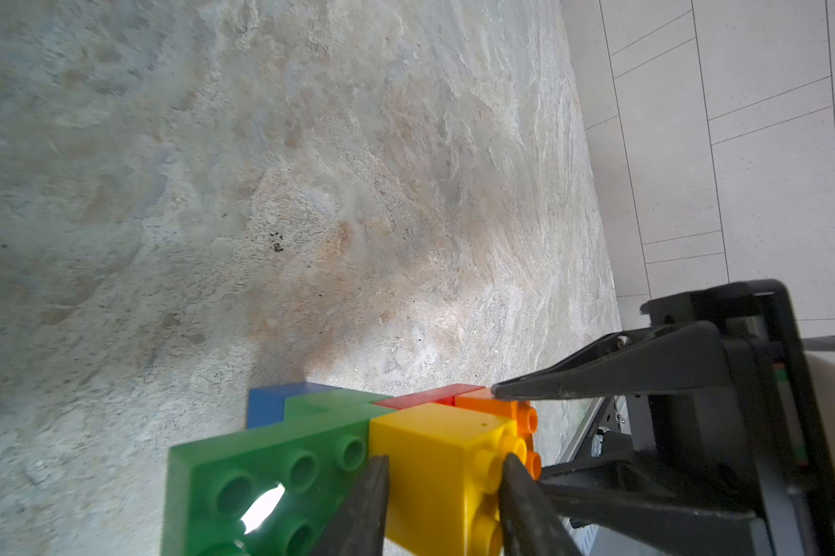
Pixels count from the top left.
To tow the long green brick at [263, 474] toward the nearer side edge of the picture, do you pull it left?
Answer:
yes
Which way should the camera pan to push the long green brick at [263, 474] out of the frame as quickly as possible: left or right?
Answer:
right
